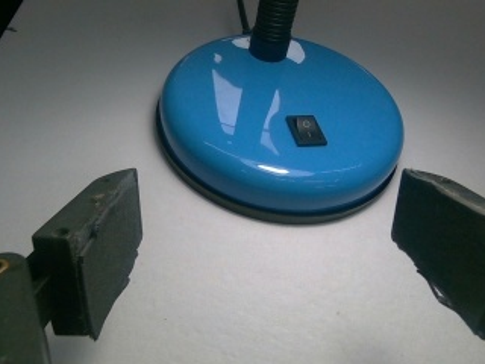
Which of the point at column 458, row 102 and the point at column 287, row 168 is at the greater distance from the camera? point at column 458, row 102
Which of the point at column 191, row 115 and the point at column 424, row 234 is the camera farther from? point at column 191, row 115
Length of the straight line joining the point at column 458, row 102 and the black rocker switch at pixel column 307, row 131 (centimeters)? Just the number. 15.3
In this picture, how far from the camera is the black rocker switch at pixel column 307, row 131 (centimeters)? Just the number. 16.2
